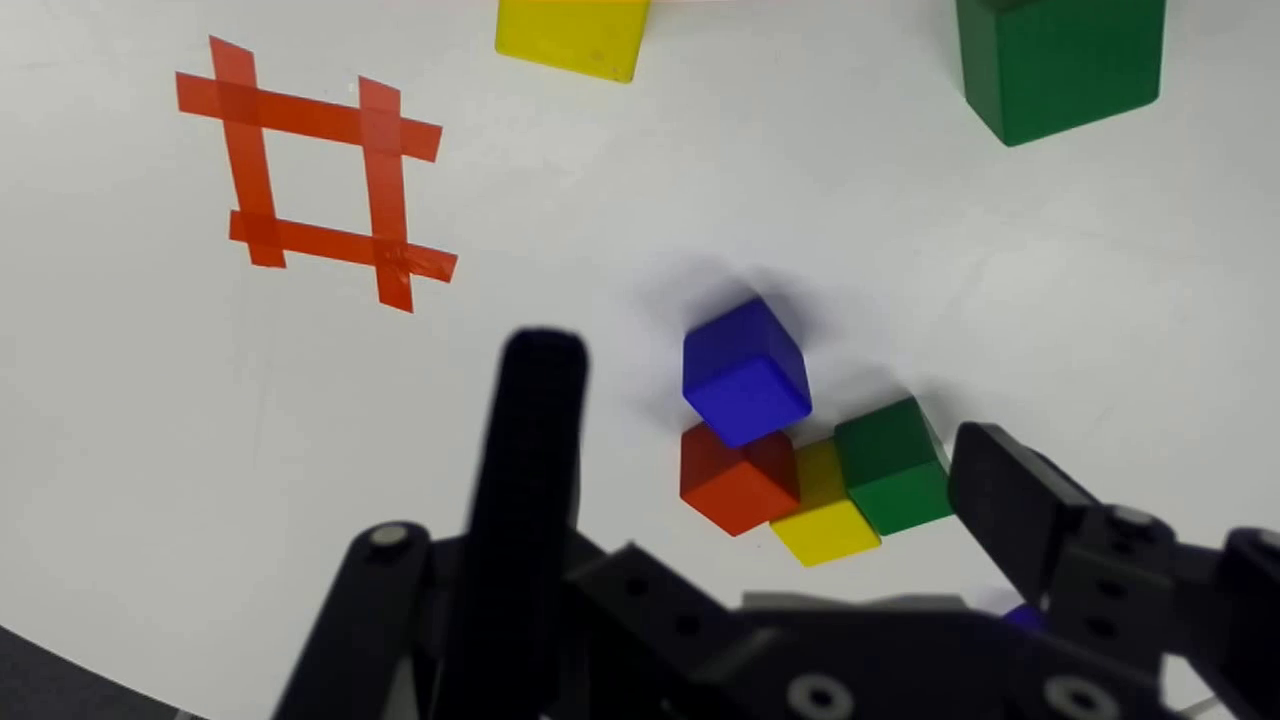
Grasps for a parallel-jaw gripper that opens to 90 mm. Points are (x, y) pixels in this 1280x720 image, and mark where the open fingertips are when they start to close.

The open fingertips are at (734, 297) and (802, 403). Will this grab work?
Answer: Yes

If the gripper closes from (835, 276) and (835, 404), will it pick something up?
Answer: No

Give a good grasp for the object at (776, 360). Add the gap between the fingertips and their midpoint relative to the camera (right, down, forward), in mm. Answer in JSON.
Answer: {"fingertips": [[679, 402], [815, 322]], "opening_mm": 88, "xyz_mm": [60, 3, 363]}

